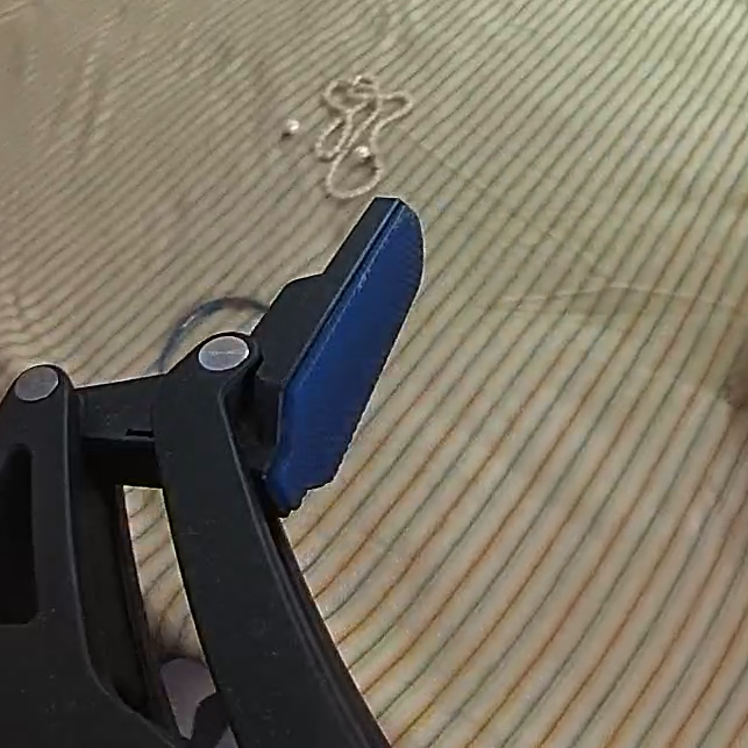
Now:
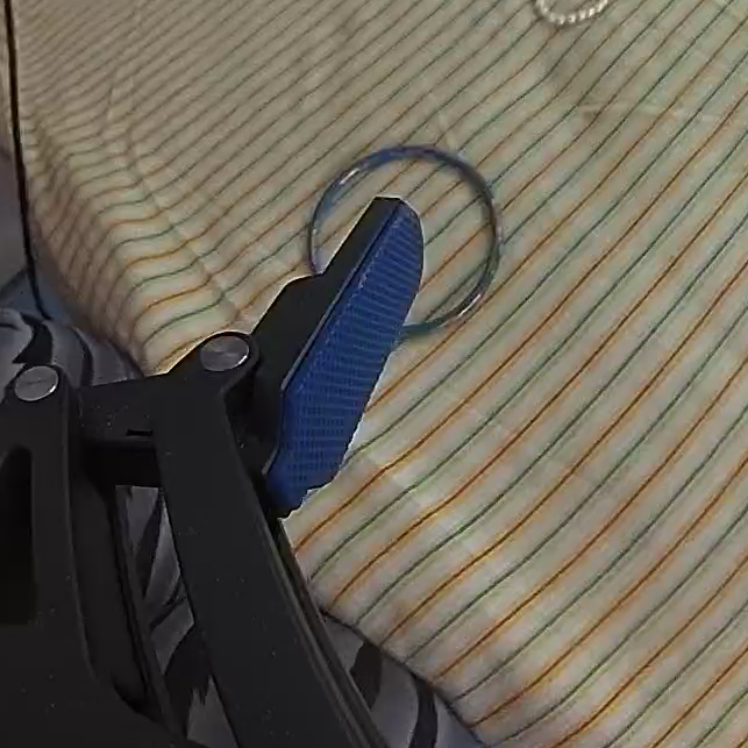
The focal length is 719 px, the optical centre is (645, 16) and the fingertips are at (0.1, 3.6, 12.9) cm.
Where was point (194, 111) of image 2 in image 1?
[68, 270]
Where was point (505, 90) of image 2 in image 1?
[303, 252]
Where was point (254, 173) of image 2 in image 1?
[117, 320]
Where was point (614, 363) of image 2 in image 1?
[390, 457]
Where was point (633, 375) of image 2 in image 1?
[406, 464]
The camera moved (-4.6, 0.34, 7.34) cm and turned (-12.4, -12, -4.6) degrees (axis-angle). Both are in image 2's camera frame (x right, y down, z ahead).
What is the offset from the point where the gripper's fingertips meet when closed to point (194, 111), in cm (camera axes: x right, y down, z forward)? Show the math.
In image 1: (68, 270)
Lens distortion: too large to triangulate
Depth by eye ≈ 25.1 cm
Right of the camera ≈ -18.5 cm
Down from the camera ≈ 3.9 cm
Offset = (right, down, depth) - fingertips = (-18.5, 3.9, 25.1) - (0.1, 3.6, 12.9) = (-18.6, 0.3, 12.2) cm
If I closed now, would that point be between the fingertips? no
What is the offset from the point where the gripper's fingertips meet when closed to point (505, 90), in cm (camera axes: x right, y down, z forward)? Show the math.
In image 1: (303, 252)
Lens distortion: too large to triangulate
Depth by eye ≈ 26.3 cm
Right of the camera = (x - centre x) × depth / focal length = (505 - 645) × 26.3 / 719 = -5.1 cm
Down from the camera = (y - centre y) × depth / focal length = (90 - 16) × 26.3 / 719 = 2.7 cm
Offset = (right, down, depth) - fingertips = (-5.1, 2.7, 26.3) - (0.1, 3.6, 12.9) = (-5.2, -0.9, 13.4) cm
If I closed now, would that point be between the fingertips? no
